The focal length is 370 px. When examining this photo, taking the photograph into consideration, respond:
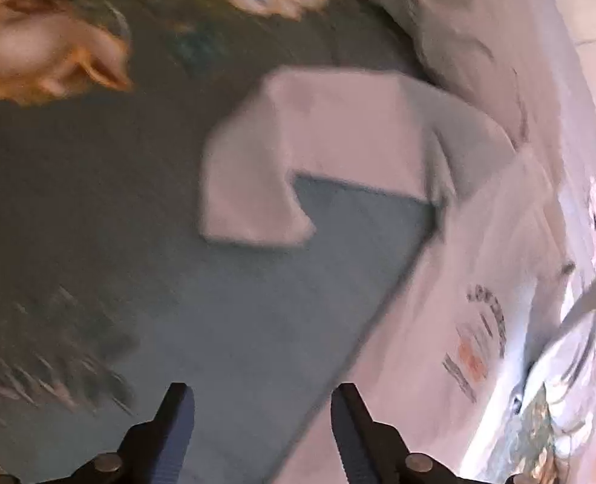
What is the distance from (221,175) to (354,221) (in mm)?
103

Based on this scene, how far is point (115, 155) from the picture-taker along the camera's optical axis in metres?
0.170

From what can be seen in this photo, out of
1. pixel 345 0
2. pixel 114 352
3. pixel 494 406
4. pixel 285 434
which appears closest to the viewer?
pixel 114 352

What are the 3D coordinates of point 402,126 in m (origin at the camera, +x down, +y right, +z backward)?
(-0.097, 0.089, -0.293)

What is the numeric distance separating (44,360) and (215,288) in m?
0.097

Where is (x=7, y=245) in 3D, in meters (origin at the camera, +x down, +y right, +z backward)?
(-0.002, -0.134, -0.134)

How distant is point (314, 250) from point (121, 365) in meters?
0.134

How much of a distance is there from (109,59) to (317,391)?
0.239m

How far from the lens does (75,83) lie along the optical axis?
15.9cm

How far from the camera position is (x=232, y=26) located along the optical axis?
0.220m

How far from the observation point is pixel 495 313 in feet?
1.279

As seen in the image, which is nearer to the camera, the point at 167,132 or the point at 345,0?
the point at 167,132

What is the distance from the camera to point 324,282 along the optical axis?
0.778 ft

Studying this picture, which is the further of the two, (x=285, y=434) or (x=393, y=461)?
(x=285, y=434)

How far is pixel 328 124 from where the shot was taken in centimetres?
24.8

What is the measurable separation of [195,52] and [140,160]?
82 mm

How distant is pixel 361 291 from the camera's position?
257mm

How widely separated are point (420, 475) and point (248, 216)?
6.34 inches

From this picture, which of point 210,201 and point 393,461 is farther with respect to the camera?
point 210,201

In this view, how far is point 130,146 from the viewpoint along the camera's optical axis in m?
0.175

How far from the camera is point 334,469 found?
8.84 inches

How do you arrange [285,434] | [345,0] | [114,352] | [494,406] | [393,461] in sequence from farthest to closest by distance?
[494,406], [345,0], [285,434], [114,352], [393,461]

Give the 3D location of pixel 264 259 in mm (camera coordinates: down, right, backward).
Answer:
(10, -19, -213)
